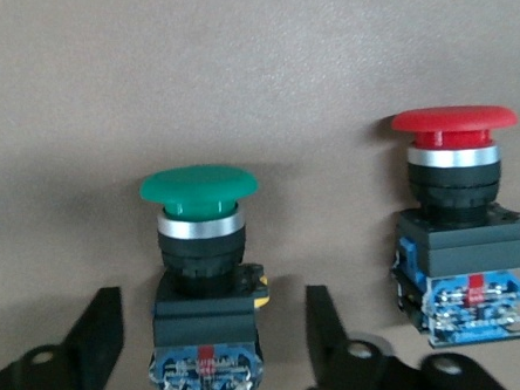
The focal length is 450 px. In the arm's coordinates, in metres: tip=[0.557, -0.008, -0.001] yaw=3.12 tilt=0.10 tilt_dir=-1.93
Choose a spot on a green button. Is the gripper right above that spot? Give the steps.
Green button: pixel (202, 257)
Going straight down, the gripper lands at: (212, 305)
Gap right in the image ≈ -0.002 m
Gap up in the image ≈ 0.023 m
Image right, in the arm's axes = (cos(yaw), sin(yaw)) = (cos(3.12), sin(3.12)) = (-1.000, 0.022)
Image up, in the arm's axes = (-sin(yaw), cos(yaw)) = (-0.022, -1.000)
Move = gap right × image right + gap up × image up = -0.002 × (-1.000, 0.022) + 0.023 × (-0.022, -1.000) = (0.001, -0.023) m
New position = tip + move = (0.557, -0.008) + (0.001, -0.023) = (0.558, -0.031) m
Distance to move = √(0.001² + (-0.023)²) = 0.023 m
Lined up (within 0.02 m)? 0.023 ≥ 0.02, so no
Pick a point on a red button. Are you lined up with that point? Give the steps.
Red button: pixel (457, 226)
Going straight down, the gripper lands at: (212, 305)
Gap right in the image ≈ 0.079 m
Gap up in the image ≈ 0.031 m
Image right, in the arm's axes = (cos(yaw), sin(yaw)) = (cos(3.12), sin(3.12)) = (-1.000, 0.022)
Image up, in the arm's axes = (-sin(yaw), cos(yaw)) = (-0.022, -1.000)
Move = gap right × image right + gap up × image up = 0.079 × (-1.000, 0.022) + 0.031 × (-0.022, -1.000) = (-0.080, -0.029) m
New position = tip + move = (0.557, -0.008) + (-0.080, -0.029) = (0.477, -0.037) m
Distance to move = √((-0.080)² + (-0.029)²) = 0.085 m
Lined up (within 0.02 m)? 0.085 ≥ 0.02, so no
